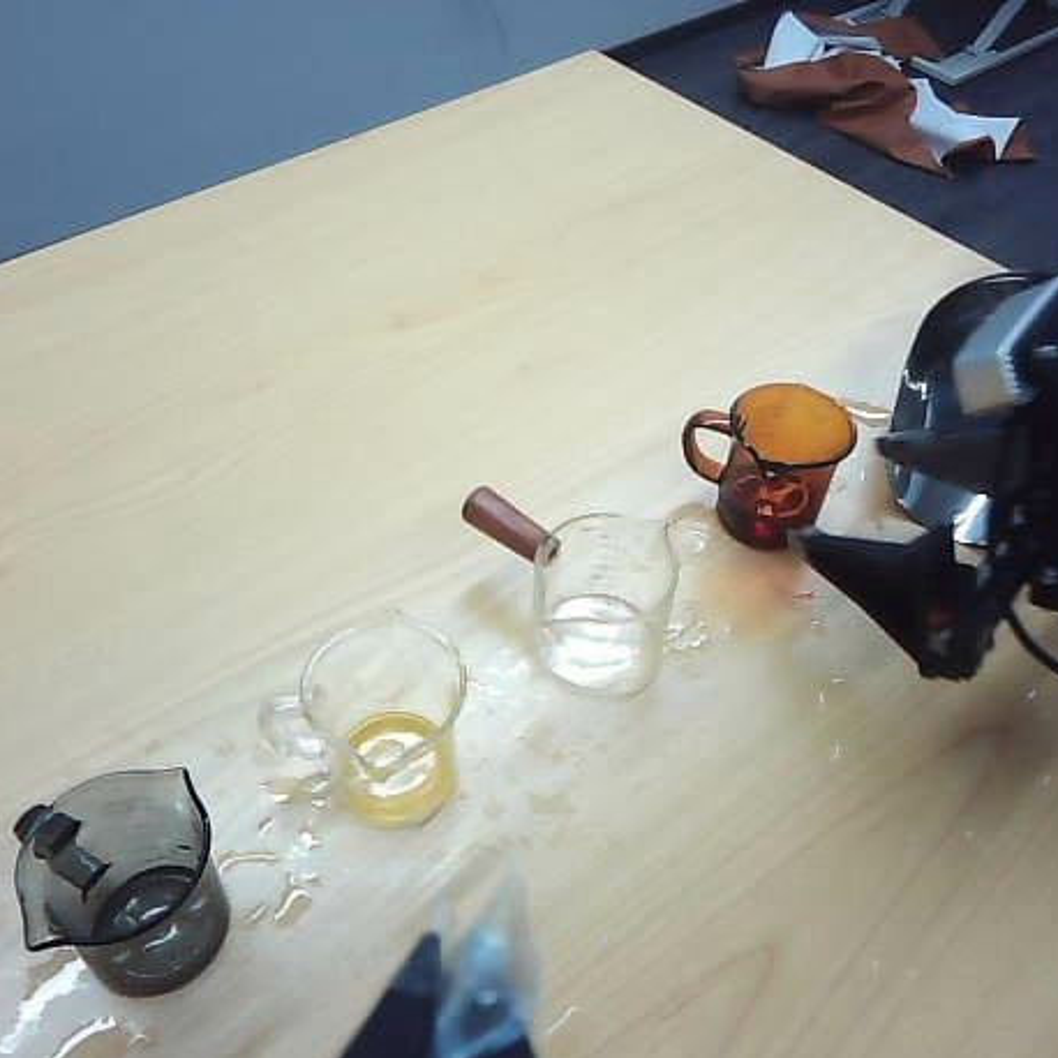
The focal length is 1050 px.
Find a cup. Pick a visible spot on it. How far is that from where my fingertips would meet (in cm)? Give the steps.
Where the fingertips would meet: pixel (450, 977), depth: about 9.5 cm
Cup: pixel (788, 433), depth: about 49.6 cm
Forward = object depth - fingertip depth = 49.6 - 9.5 = 40.1 cm
Right of the fingertips: about 12.1 cm
Down from the fingertips: about -9.7 cm
Total distance = sqrt(forward^2 + right^2 + down^2) = sqrt(40.1^2 + 12.1^2 + (-9.7)^2) = 43.0 cm
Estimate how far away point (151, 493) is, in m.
0.52
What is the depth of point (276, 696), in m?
0.45
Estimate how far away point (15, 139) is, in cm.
169.6
